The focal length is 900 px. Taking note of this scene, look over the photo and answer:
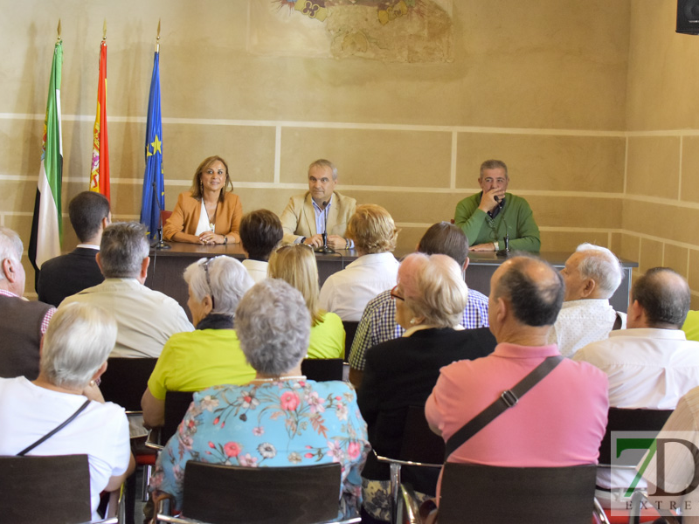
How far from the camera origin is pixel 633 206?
717cm

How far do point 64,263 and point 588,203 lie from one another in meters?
4.71

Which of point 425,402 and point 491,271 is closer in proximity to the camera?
point 425,402

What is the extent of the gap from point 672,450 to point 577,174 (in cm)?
531

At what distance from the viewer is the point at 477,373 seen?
2199 mm

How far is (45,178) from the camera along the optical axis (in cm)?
657

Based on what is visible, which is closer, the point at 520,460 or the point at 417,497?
the point at 520,460

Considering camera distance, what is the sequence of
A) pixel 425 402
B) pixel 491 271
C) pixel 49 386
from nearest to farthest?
pixel 49 386
pixel 425 402
pixel 491 271

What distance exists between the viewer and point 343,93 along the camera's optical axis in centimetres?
706

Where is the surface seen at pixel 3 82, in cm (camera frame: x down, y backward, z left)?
(-136, -673, 262)

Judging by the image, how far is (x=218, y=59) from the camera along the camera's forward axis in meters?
6.92

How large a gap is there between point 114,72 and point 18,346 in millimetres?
4525

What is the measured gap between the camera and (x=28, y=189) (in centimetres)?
686

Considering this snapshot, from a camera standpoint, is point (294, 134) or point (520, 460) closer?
point (520, 460)

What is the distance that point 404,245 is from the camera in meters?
7.19

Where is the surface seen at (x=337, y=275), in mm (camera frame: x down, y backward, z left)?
(60, -3950, 52)

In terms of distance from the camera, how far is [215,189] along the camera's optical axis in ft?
20.3

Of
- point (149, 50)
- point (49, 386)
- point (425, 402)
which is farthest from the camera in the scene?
point (149, 50)

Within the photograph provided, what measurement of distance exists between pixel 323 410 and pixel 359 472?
0.89 ft

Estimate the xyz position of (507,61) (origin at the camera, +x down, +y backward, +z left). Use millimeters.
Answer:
(-1597, -7186, -1254)

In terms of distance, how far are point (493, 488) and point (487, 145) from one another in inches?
214

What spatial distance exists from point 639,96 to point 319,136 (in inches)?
98.7

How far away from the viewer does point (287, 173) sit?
7.09 meters
